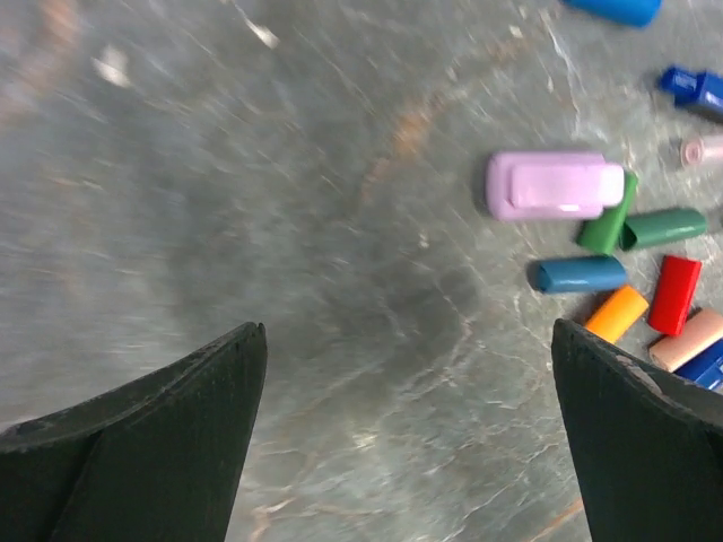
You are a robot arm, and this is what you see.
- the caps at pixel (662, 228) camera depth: 171 millimetres.
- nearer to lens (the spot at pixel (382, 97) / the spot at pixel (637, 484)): The spot at pixel (637, 484).
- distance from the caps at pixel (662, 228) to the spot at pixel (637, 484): 117 millimetres.
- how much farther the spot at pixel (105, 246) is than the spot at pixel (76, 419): 85 millimetres.
